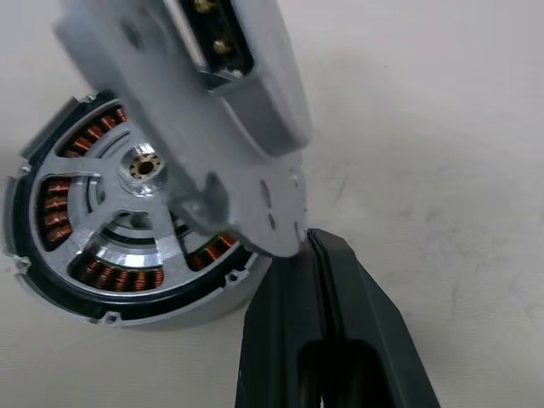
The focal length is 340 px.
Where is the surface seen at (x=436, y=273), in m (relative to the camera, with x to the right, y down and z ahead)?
(0.058, 0.024, 0.114)

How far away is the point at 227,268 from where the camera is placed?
10.2 centimetres

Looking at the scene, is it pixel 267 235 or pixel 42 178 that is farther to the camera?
pixel 42 178

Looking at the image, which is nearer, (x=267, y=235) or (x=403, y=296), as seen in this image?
(x=267, y=235)

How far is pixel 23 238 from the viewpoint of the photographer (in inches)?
4.17

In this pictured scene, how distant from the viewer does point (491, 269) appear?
11.3 cm

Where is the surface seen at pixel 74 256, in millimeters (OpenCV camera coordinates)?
(-60, 16, 103)

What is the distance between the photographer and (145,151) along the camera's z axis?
0.116 meters

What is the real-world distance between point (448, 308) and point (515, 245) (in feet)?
0.111

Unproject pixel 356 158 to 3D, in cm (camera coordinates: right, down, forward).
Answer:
(3.6, -1.8, 13.5)

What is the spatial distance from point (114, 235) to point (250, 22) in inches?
3.06

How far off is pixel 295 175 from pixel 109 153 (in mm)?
66

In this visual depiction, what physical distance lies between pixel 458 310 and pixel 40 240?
0.449ft

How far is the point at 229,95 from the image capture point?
0.066 metres

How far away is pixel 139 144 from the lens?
11.7 centimetres

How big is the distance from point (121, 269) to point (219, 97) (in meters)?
0.066

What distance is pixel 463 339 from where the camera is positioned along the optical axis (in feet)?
0.342

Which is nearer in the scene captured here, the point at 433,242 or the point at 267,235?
the point at 267,235

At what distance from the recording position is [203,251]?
4.14 inches

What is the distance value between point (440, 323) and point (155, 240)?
9.5cm

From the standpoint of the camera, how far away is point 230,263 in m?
0.102
